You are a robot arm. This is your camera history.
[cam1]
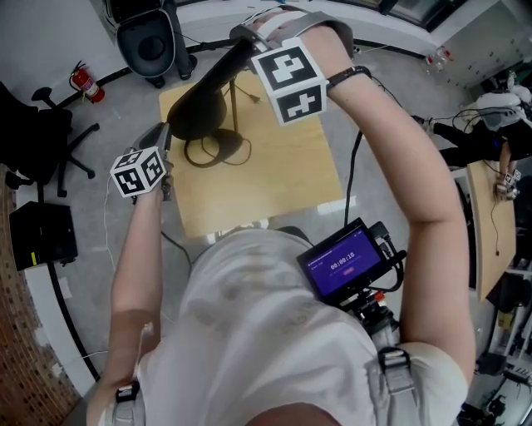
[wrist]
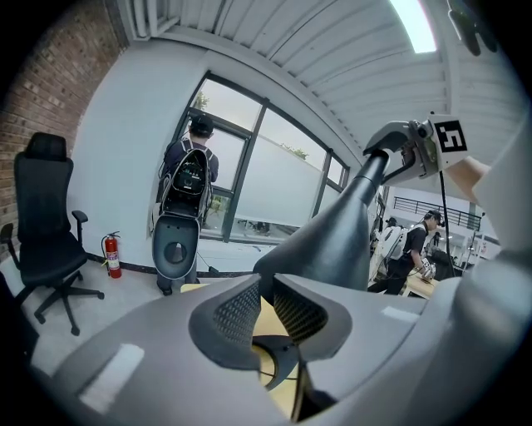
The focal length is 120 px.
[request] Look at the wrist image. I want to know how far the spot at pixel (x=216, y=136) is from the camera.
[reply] approximately 1.38 m
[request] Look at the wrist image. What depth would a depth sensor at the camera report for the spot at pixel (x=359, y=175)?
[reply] approximately 0.18 m
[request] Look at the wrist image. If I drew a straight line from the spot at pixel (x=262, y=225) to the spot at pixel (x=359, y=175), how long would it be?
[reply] approximately 1.93 m
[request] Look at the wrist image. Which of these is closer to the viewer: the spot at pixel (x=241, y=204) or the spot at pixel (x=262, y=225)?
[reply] the spot at pixel (x=241, y=204)
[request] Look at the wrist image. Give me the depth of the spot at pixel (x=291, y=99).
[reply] approximately 1.44 m
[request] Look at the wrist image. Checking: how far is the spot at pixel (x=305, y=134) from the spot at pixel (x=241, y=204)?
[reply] approximately 1.75 m
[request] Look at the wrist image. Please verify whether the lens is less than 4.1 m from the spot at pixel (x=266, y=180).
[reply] yes
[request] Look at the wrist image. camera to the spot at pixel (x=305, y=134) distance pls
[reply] approximately 2.06 m
